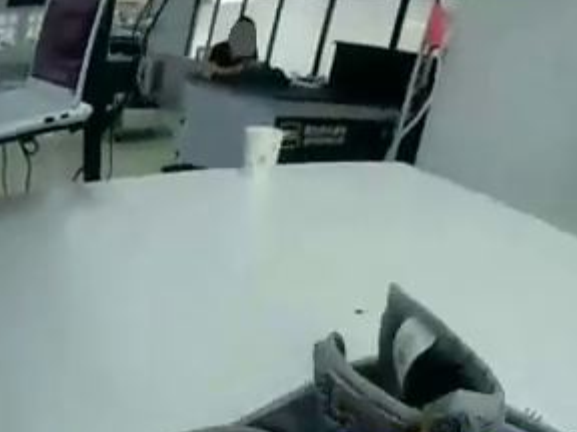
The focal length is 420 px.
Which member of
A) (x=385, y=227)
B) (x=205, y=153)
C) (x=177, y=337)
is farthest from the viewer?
(x=205, y=153)

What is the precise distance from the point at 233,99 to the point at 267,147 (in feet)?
6.024

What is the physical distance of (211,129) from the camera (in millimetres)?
2715

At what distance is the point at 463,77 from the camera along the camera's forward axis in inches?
97.59

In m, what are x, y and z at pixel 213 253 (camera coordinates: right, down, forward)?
(-0.089, 0.041, 0.489)

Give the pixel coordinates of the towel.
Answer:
(421, 373)

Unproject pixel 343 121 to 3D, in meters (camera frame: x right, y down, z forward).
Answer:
(0.316, -0.578, 2.526)

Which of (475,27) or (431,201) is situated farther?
(475,27)

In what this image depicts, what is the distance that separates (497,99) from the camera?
7.682 ft

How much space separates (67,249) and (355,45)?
3.700m

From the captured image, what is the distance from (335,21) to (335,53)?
66.5cm

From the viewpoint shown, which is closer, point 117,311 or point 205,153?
point 117,311

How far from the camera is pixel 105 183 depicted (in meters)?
0.672

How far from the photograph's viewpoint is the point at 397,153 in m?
2.896

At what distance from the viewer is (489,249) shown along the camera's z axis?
0.596m

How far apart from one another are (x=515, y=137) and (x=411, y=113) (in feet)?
2.302

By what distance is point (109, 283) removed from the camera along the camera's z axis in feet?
1.321

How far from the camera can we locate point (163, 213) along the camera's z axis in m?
0.579
